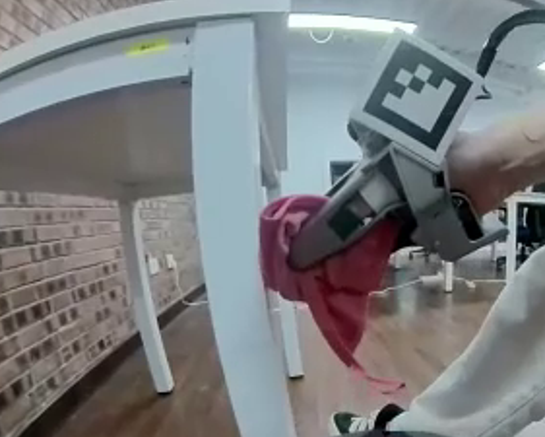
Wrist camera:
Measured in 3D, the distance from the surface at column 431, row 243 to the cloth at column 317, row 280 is 4 inches.
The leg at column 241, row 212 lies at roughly 10 inches from the camera.
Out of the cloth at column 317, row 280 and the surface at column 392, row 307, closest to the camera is the cloth at column 317, row 280.
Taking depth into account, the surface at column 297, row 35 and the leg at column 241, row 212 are 149 inches apart.
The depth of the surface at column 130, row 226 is 40 inches.
